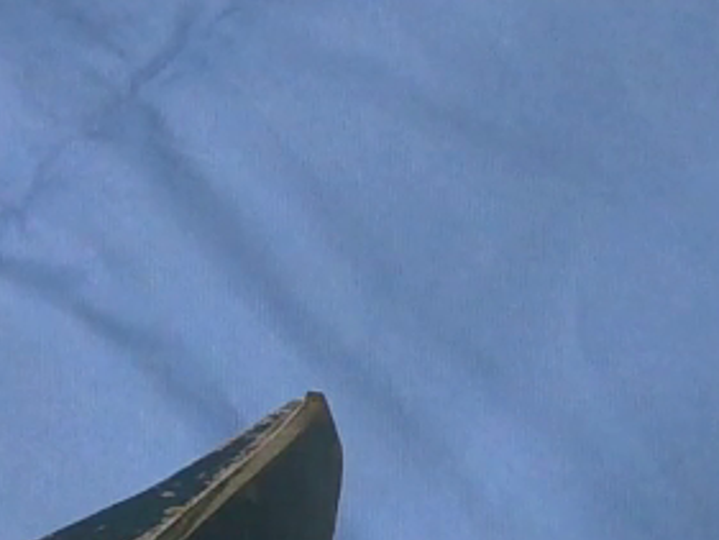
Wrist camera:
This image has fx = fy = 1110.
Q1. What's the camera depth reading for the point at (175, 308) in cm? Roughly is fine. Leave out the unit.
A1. 28

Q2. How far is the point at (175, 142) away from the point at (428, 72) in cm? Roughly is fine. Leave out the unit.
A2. 6

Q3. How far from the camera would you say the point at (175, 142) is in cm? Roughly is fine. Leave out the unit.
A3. 29

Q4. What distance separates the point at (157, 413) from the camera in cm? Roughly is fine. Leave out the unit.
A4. 28

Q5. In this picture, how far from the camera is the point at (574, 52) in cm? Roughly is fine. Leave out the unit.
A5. 28

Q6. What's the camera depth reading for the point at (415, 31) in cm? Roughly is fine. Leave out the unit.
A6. 29

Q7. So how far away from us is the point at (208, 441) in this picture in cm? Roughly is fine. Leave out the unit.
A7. 28

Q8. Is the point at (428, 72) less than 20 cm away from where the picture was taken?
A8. no

